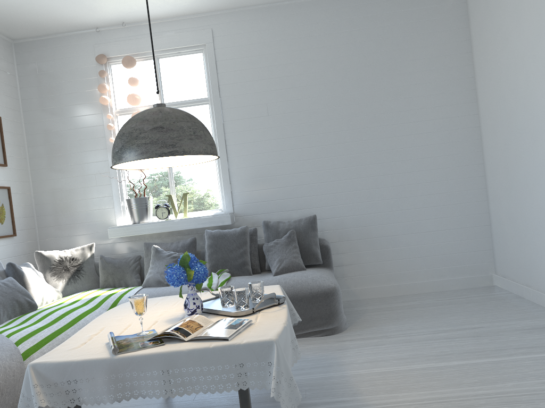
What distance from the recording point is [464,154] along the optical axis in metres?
5.64

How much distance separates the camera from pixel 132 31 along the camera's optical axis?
582cm

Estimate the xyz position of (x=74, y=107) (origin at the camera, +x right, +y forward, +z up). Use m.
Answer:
(-2.47, 5.89, 1.31)

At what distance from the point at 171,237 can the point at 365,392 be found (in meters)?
3.48

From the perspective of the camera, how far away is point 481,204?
222 inches

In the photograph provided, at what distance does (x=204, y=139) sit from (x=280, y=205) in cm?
332

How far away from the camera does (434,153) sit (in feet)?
18.6

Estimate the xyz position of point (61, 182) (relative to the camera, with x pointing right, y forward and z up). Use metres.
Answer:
(-2.65, 5.93, 0.38)

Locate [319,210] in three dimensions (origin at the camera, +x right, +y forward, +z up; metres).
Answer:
(0.57, 5.76, 0.03)

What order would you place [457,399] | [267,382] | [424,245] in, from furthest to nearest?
[424,245], [457,399], [267,382]

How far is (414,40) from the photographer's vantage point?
5.63 meters

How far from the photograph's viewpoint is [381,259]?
5.73 m

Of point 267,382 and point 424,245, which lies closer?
point 267,382

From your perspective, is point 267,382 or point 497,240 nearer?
point 267,382

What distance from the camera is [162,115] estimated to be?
2.45m

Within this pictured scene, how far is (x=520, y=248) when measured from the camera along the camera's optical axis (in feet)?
16.1

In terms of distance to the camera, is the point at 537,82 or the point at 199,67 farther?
the point at 199,67

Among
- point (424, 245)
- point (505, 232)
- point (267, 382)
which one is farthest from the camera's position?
point (424, 245)

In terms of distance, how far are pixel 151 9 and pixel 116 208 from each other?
7.90ft

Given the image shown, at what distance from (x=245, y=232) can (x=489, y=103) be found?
3.08 m

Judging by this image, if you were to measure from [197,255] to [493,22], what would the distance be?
13.3ft

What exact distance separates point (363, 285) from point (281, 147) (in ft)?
6.43

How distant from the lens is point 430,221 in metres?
5.68
